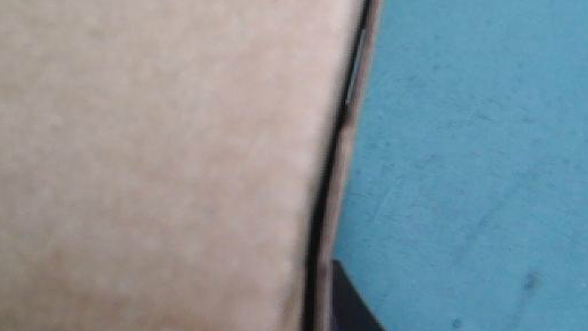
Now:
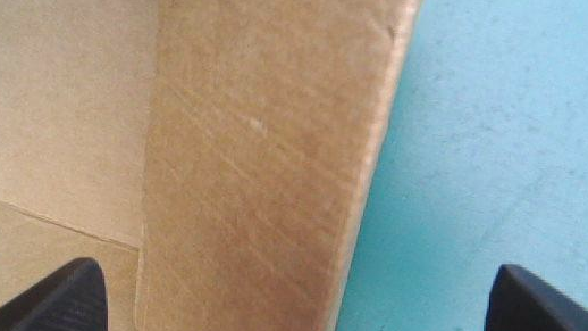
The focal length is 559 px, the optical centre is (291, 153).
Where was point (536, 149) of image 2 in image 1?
[531, 139]
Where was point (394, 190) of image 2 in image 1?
[390, 172]
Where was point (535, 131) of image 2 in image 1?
[530, 122]
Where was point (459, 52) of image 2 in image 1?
[455, 48]
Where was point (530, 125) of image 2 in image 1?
[525, 116]
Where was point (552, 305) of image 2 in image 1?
on the gripper
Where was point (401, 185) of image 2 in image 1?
[397, 168]
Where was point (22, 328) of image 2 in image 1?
on the gripper
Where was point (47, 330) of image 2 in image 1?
on the gripper
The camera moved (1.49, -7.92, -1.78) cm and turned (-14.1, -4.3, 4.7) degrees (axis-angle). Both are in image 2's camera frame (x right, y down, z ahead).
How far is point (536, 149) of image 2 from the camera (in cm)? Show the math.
Match in image 1: (531, 139)
Lens distortion: small
Corrected for the turn = (531, 139) rotated by (14.1, 4.3, -4.7) degrees = (586, -29)
Shift in y = -29 - 149 = -178 px
Pixels from centre = -29 - 153 = -182 px
Depth = (focal length * move down - pixels from centre * move ahead) / shift = (559 * (-7.92) - (-182) * (-1.78)) / (-178) = (-4427.28 - 323.96) / (-178) = -4751.24 / (-178) = 26.7 cm
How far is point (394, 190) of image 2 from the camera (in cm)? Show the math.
Match in image 1: (390, 172)
Lens distortion: small
Corrected for the turn = (390, 172) rotated by (14.1, 4.3, -4.7) degrees = (433, 21)
Shift in y = 21 - 190 = -169 px
Pixels from centre = 21 - 153 = -132 px
Depth = (focal length * move down - pixels from centre * move ahead) / shift = (559 * (-7.92) - (-132) * (-1.78)) / (-169) = (-4427.28 - 234.96) / (-169) = -4662.24 / (-169) = 27.6 cm
